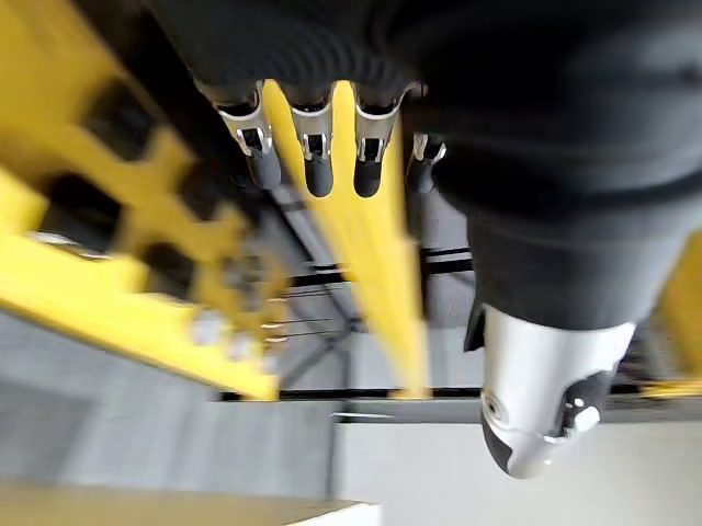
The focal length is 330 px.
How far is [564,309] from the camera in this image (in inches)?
3.60

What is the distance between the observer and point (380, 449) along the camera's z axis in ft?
6.67

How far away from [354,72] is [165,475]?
1.14 meters

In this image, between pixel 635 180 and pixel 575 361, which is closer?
pixel 635 180

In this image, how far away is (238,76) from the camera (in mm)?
77

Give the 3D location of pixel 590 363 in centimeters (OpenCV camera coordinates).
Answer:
(7.7, 3.1, 11.2)

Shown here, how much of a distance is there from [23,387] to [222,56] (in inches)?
32.94

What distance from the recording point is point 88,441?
0.71 m

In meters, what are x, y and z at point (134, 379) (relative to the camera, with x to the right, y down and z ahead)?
(-0.570, 0.273, 0.830)

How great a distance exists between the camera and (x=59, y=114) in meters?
0.47

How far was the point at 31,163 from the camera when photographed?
43.8 centimetres

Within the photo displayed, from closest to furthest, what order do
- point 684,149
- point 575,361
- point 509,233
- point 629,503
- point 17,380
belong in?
point 684,149, point 509,233, point 575,361, point 17,380, point 629,503

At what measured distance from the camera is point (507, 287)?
92 mm

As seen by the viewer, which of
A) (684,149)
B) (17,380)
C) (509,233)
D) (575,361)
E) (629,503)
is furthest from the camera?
(629,503)

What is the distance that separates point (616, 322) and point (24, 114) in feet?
2.21

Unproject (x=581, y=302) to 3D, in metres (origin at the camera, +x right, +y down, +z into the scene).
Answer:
(0.057, 0.008, 0.085)

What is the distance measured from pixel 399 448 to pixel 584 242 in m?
2.25

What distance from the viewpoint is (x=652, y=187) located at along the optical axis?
0.05 meters

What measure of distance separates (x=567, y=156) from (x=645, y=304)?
6.0cm

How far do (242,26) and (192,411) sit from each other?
1164mm

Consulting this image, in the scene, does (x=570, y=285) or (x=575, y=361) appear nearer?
(x=570, y=285)

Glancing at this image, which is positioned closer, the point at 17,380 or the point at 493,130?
the point at 493,130

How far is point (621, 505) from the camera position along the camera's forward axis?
168.8cm
